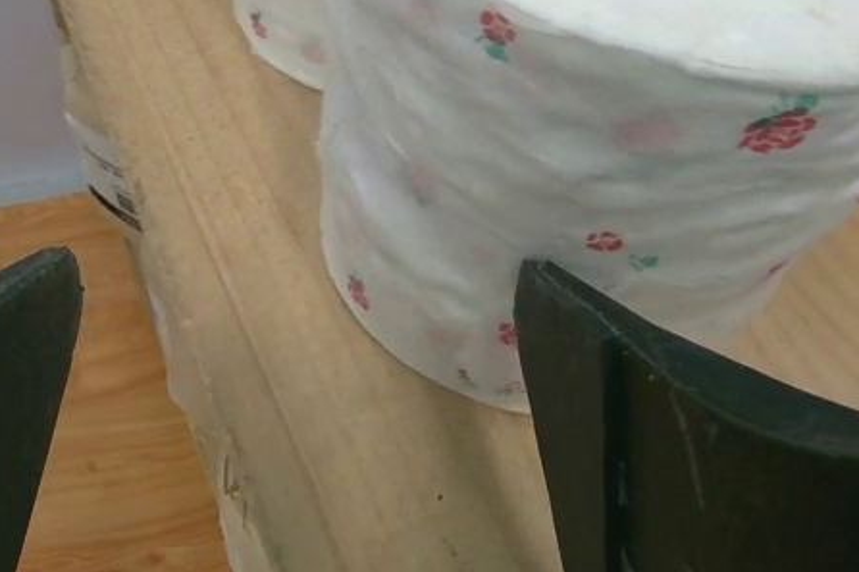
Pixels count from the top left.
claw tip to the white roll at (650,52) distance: 2.9 in.
